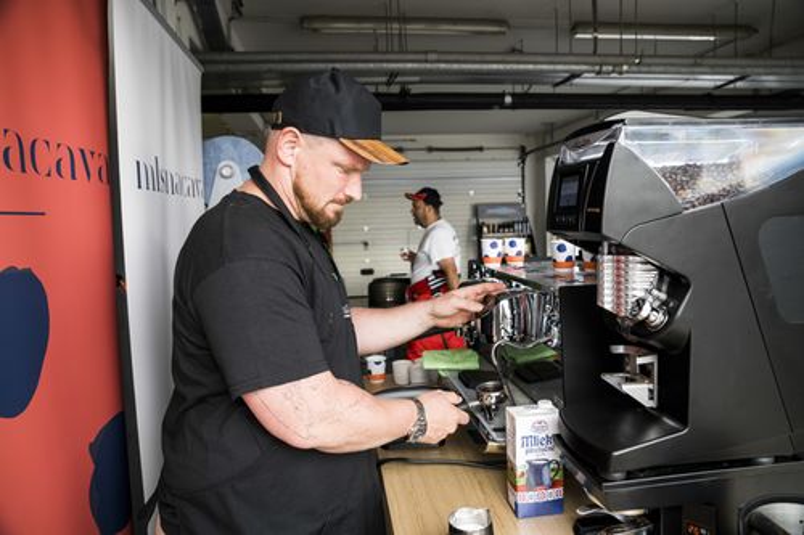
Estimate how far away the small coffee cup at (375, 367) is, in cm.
215.6
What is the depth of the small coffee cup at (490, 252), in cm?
202.3
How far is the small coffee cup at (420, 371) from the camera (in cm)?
205.3
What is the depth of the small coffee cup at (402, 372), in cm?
207.2
